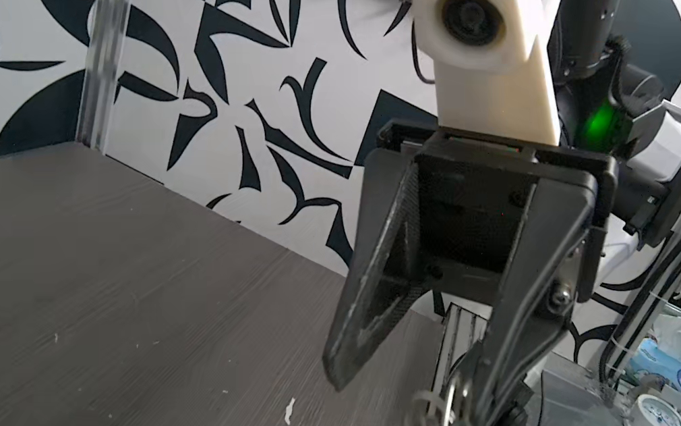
The estimated depth of point [160, 147] from the camera is 0.930 metres.
The depth of point [662, 28] is 0.568 metres.
The estimated depth of point [315, 154] from the camera is 0.825 metres.
The camera's distance to point [315, 98] comes out to 0.795 metres.
As the crow flies, point [474, 360] to point [662, 28] is 0.681 metres.
